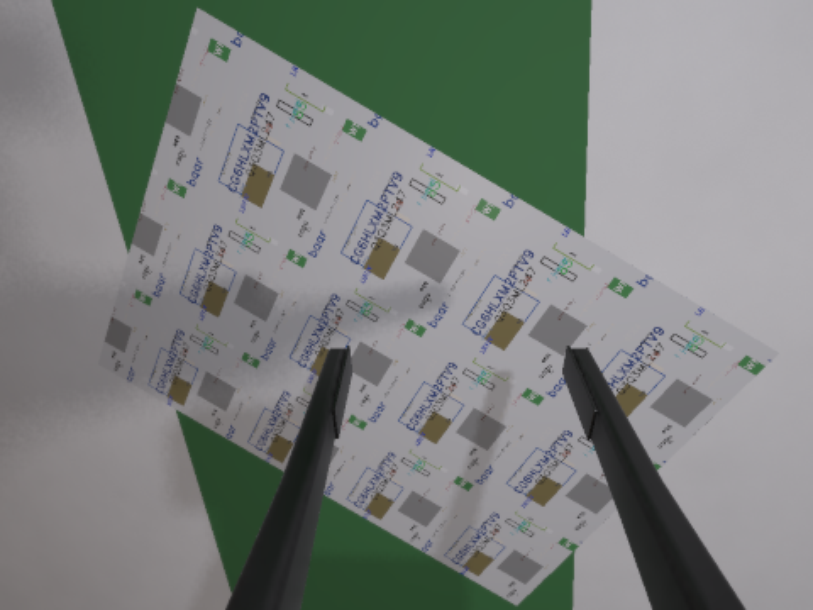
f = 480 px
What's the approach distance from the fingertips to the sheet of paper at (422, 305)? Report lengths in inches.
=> About 2.7in, forward only.
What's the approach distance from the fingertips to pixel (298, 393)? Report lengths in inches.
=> About 2.8in, forward only.
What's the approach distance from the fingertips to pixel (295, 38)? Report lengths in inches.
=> About 3.9in, forward only.
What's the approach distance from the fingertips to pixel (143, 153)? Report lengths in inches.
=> About 4.1in, forward only.
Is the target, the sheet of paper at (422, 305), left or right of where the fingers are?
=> Left!
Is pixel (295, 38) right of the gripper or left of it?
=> Hmm, left.
